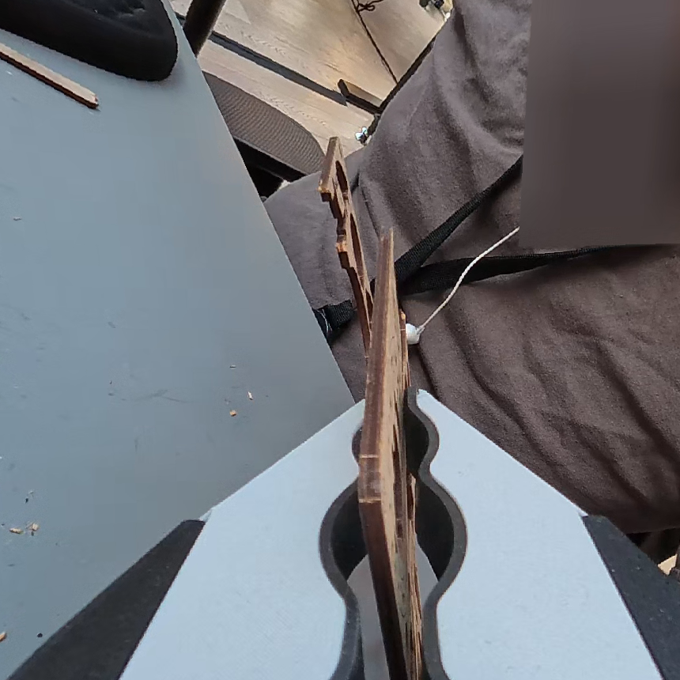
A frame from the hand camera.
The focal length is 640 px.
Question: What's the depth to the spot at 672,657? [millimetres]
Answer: About 64 millimetres

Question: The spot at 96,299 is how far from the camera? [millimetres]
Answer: About 261 millimetres

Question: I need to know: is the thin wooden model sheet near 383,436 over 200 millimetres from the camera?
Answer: Nope

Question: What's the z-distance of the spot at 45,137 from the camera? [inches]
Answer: About 11.9 inches

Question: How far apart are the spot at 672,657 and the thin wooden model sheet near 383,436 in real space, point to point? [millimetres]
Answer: About 55 millimetres

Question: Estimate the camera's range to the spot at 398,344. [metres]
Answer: About 0.156 metres

